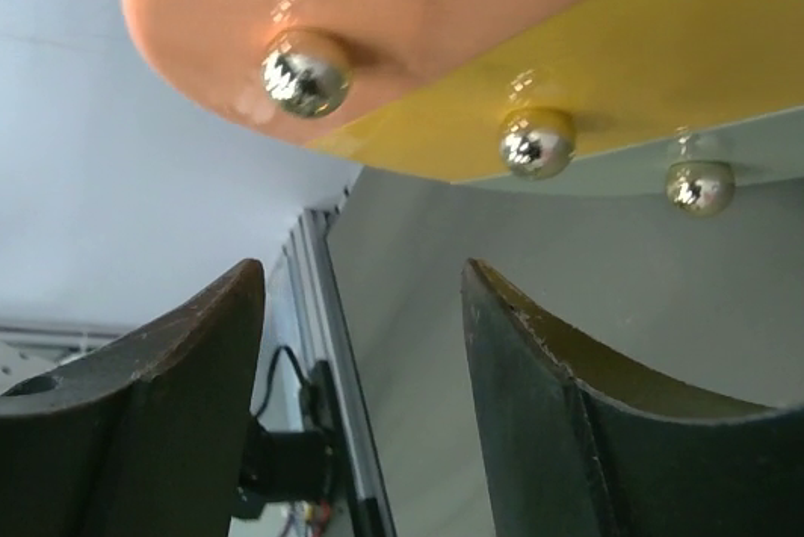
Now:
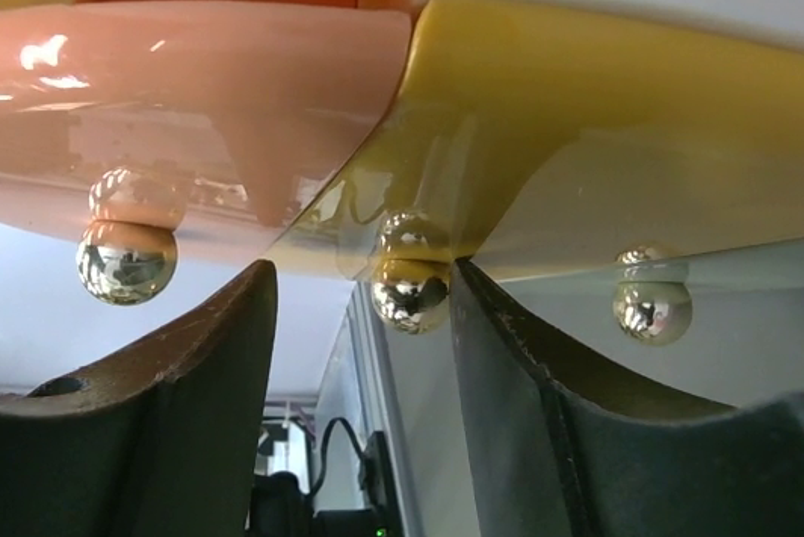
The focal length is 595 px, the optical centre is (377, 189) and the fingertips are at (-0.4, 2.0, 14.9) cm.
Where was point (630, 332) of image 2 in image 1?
[681, 205]
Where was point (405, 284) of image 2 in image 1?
[536, 133]
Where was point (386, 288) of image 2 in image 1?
[520, 134]
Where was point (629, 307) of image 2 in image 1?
[682, 184]
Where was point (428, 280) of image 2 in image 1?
[557, 130]
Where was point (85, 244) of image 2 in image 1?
[272, 59]
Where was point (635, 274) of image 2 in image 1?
[689, 152]
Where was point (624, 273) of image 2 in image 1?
[681, 150]
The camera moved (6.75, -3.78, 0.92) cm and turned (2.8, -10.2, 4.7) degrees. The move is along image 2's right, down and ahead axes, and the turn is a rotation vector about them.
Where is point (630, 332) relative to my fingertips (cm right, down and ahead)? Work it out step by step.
In image 1: (681, 205)
Lens distortion: small
Corrected for the turn = (681, 205) rotated by (-2.8, 10.2, -4.7) degrees = (832, 205)
Disparity in x = 832 - 630 = 202 px
Pixels from centre = 832 - 377 = 455 px
Depth = (focal length * move right - pixels from centre * move ahead) / disparity = (595 * 6.75 - 455 * 0.92) / 202 = (4016.25 - 418.6) / 202 = 3597.65 / 202 = 17.8 cm
Right of the camera = (x - centre x) * depth / focal length = (630 - 377) * 17.8 / 595 = 7.6 cm
Down from the camera = (y - centre y) * depth / focal length = (332 - 189) * 17.8 / 595 = 4.3 cm
From the fingertips = (right, down, depth) - fingertips = (7.6, 4.3, 17.8) - (-0.4, 2.0, 14.9) = (8.0, 2.3, 2.9) cm
Between the fingers? no
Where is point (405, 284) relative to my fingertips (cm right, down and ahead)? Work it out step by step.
In image 1: (536, 133)
Lens distortion: small
Corrected for the turn = (536, 133) rotated by (-2.8, 10.2, -4.7) degrees = (651, 141)
Disparity in x = 651 - 405 = 246 px
Pixels from centre = 651 - 377 = 274 px
Depth = (focal length * move right - pixels from centre * move ahead) / disparity = (595 * 6.75 - 274 * 0.92) / 246 = (4016.25 - 252.08) / 246 = 3764.17 / 246 = 15.3 cm
Right of the camera = (x - centre x) * depth / focal length = (405 - 377) * 15.3 / 595 = 0.7 cm
Down from the camera = (y - centre y) * depth / focal length = (284 - 189) * 15.3 / 595 = 2.4 cm
From the fingertips = (right, down, depth) - fingertips = (0.7, 2.4, 15.3) - (-0.4, 2.0, 14.9) = (1.1, 0.4, 0.4) cm
Between the fingers? yes
